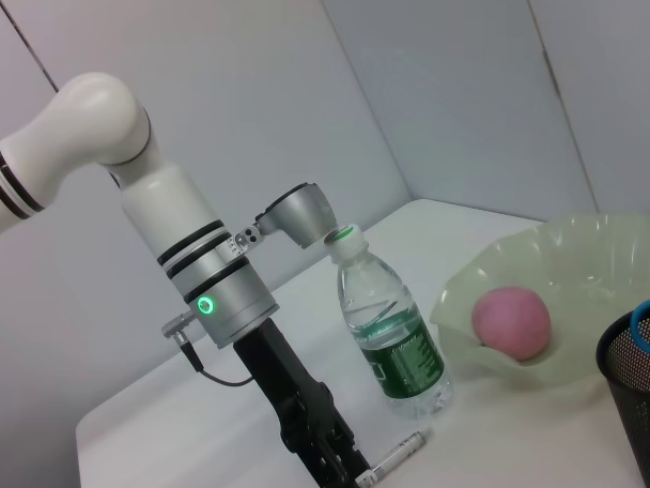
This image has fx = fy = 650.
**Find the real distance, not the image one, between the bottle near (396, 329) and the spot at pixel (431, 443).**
~3.8 in

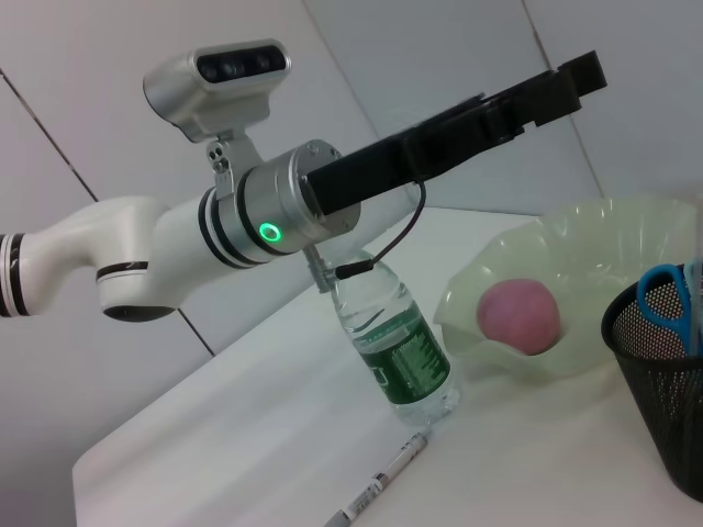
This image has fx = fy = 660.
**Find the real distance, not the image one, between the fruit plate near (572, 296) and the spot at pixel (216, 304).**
~19.9 in

